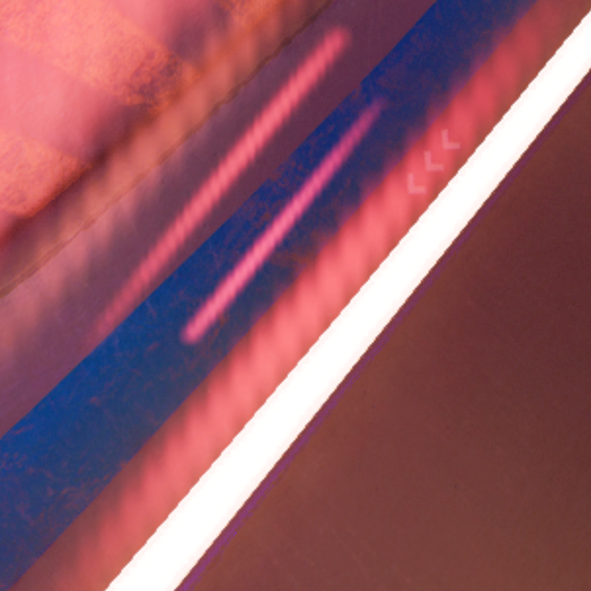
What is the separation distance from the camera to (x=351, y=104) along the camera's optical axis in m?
9.52

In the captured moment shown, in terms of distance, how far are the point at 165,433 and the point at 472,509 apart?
175 inches

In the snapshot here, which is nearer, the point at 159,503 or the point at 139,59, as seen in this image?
the point at 139,59

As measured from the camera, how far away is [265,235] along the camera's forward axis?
9318 mm

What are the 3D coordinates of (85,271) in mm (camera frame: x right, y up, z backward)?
(-2471, 323, -7183)

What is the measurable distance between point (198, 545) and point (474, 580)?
3744mm

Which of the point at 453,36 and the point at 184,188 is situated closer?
the point at 184,188

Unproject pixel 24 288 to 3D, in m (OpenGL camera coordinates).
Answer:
(-2.95, 0.11, -6.66)

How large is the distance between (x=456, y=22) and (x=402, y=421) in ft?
21.8

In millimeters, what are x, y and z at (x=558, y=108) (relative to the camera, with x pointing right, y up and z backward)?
(4890, 3568, -11675)

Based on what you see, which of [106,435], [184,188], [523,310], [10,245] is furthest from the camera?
[523,310]

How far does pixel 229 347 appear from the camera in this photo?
30.1ft

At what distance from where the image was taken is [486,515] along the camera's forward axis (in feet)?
31.1

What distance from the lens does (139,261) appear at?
778cm

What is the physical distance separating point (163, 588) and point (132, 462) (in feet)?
5.95

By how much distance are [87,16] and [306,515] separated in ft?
23.0

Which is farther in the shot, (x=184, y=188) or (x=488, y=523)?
(x=488, y=523)

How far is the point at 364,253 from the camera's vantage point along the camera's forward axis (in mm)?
10065

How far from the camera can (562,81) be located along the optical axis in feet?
38.6

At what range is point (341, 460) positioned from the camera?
947 centimetres

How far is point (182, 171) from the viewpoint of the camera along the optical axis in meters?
7.64

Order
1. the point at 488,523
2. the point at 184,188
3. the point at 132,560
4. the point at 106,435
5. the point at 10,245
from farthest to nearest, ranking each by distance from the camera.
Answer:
the point at 488,523, the point at 132,560, the point at 106,435, the point at 184,188, the point at 10,245

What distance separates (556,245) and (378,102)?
384 cm
